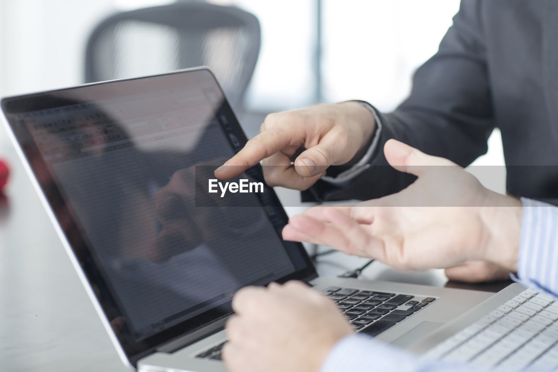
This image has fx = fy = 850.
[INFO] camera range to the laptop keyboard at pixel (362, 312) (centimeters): 79.9
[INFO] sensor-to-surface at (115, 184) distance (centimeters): 78.9
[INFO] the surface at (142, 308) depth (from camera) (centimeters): 74.7
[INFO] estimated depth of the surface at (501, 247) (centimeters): 76.8
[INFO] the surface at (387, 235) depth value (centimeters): 76.8
